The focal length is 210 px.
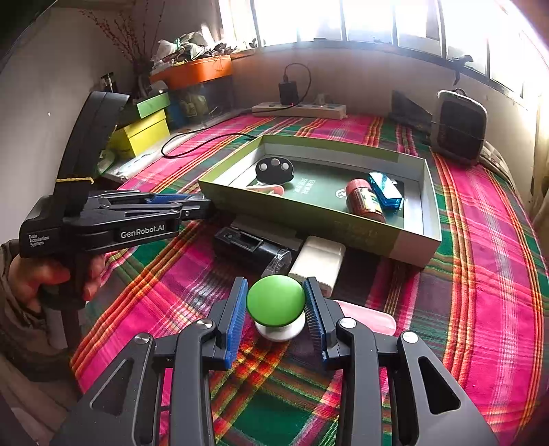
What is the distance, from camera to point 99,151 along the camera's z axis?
88 mm

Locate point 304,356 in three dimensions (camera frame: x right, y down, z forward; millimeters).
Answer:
(20, 82, 118)

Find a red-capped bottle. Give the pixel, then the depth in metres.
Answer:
(364, 200), 0.168 metres

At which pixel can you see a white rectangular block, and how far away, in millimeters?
(317,263), 148 millimeters

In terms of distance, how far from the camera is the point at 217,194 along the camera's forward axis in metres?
0.215

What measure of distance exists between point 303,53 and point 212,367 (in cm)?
69.1

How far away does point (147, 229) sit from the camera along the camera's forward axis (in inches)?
4.50

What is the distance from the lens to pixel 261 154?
1.035 feet

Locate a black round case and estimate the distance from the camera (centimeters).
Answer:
[274, 170], 24.7 centimeters

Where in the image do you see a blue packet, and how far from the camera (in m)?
(385, 189), 0.200 m

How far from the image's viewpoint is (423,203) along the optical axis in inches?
7.75

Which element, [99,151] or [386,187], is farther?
[386,187]

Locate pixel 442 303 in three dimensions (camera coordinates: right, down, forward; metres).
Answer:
(0.136, 0.059, 0.121)

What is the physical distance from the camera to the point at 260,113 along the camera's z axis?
528mm

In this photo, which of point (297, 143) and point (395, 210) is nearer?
point (395, 210)

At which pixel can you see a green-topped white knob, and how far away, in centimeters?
(276, 303), 11.1 centimeters

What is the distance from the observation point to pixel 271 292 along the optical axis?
115 millimetres

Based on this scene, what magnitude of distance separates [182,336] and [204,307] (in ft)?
0.284

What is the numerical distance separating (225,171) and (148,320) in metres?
0.193

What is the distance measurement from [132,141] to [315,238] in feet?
1.806

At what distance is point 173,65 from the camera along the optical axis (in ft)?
1.448

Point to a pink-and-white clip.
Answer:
(266, 188)

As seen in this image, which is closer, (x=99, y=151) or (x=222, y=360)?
(x=222, y=360)
